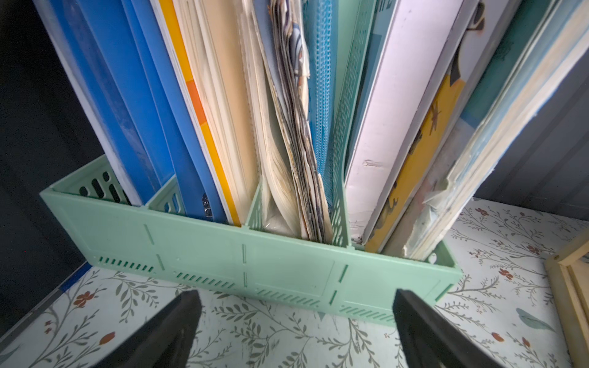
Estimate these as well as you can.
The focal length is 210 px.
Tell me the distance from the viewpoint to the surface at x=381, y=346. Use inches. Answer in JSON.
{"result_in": 7.4}

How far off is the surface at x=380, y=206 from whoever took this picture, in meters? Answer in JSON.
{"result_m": 0.222}

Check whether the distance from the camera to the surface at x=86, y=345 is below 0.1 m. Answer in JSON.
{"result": false}

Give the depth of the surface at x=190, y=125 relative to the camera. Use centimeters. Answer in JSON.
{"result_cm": 15.6}

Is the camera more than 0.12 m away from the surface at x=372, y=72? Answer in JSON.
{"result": true}

